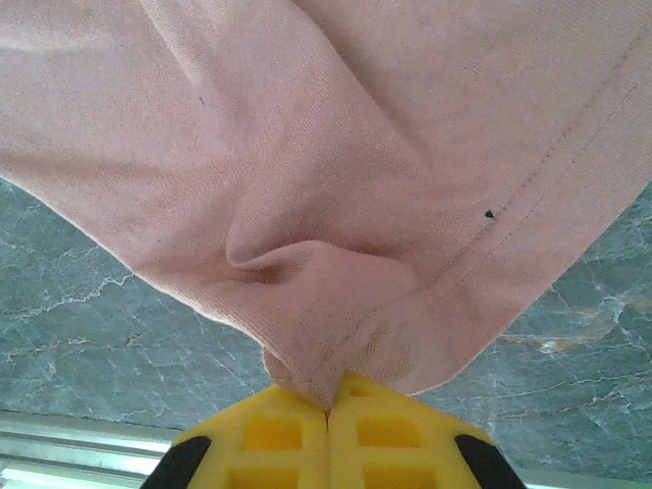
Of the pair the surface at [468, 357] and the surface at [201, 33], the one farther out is the surface at [468, 357].
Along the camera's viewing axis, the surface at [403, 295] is 132 mm out.
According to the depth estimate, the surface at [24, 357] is 239 mm from the camera.
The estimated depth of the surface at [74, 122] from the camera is 144 mm.
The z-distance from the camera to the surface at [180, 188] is 143 mm.
